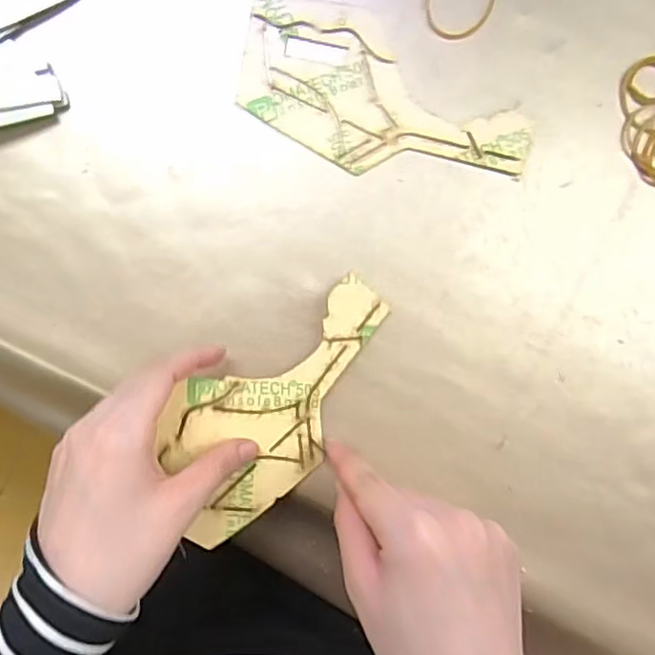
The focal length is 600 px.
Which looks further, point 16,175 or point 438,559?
point 16,175

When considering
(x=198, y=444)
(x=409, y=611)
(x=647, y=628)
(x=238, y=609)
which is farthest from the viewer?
(x=238, y=609)

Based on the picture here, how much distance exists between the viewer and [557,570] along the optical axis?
347 mm

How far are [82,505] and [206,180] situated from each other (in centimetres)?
18.2

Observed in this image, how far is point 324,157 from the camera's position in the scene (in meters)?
0.34

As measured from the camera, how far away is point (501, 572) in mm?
270

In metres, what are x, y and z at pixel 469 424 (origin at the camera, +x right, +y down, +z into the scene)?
(0.079, 0.055, 0.345)

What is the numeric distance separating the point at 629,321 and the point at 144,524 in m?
0.28

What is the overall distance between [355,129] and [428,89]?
0.154ft

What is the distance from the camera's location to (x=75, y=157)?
12.94 inches

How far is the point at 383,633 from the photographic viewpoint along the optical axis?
262mm

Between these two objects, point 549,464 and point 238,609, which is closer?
point 549,464

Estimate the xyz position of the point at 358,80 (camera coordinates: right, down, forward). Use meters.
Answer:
(0.017, -0.138, 0.340)

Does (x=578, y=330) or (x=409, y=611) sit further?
(x=578, y=330)

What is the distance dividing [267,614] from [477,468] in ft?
0.61

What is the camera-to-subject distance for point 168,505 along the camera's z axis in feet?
0.89

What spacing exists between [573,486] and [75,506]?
26.6 centimetres

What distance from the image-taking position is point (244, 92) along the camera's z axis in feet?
1.10

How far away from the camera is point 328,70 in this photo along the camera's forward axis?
0.34 meters

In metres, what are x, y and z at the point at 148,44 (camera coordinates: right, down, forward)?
(-0.101, -0.159, 0.334)

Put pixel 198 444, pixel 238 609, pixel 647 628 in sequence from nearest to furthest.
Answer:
pixel 198 444, pixel 647 628, pixel 238 609

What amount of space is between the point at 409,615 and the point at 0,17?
0.37 m

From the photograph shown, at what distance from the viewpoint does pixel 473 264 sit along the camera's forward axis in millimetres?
343
